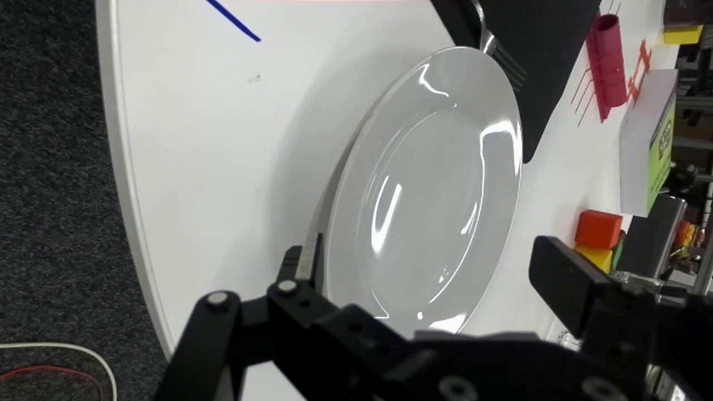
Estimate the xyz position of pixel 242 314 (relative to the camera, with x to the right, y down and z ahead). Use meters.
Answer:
(-0.031, 0.033, 0.109)

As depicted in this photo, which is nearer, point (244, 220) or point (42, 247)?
point (244, 220)

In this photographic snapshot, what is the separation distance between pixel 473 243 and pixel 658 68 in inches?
29.72

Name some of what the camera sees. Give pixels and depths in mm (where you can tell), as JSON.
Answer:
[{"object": "pink tube", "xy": [609, 60], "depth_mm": 484}, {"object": "fork", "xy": [488, 44]}, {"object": "book", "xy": [643, 145], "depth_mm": 679}, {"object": "mat", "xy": [551, 49], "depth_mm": 387}, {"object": "table", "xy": [200, 166], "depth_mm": 171}, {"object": "plate", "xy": [429, 194], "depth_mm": 290}]

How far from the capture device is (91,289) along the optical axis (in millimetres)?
814

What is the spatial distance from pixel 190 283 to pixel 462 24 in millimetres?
249

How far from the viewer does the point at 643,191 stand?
0.76m

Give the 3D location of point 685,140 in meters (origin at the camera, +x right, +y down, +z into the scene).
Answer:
(2.573, -0.456, 2.936)

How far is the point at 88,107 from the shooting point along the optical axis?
0.74 meters

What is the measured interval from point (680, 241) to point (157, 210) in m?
2.78

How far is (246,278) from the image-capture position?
0.660ft

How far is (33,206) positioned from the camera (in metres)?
0.71

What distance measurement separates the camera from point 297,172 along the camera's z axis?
208mm

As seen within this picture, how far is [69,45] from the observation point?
2.280ft

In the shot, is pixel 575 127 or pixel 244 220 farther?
pixel 575 127

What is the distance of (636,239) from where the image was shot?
6.408ft

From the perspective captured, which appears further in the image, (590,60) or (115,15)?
(590,60)

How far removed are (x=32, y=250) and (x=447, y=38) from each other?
0.84 metres
